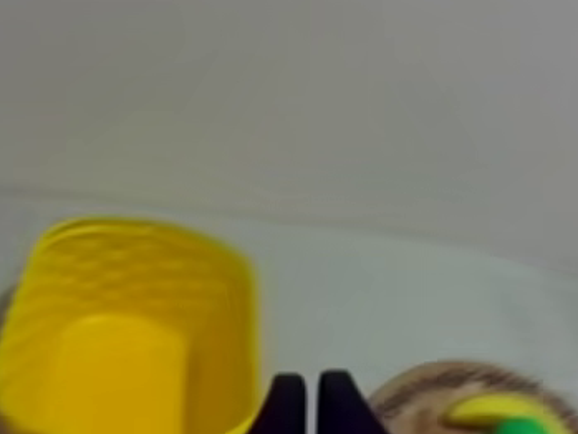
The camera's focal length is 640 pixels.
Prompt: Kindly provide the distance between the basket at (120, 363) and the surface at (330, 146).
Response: I get 0.343 m.

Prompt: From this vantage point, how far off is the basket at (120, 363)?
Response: That's 0.561 m.

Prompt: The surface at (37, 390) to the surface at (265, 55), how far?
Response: Best guess: 0.400 m.

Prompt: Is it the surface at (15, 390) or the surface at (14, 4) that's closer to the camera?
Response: The surface at (15, 390) is closest.

